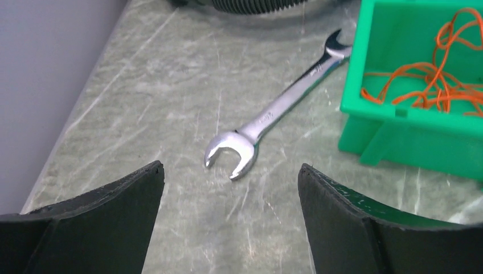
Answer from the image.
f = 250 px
approach-axis distance from the jaw tips to the wrench (metres) = 0.069
the wrench left-right offset from the fingertips (metres) = 0.005 right
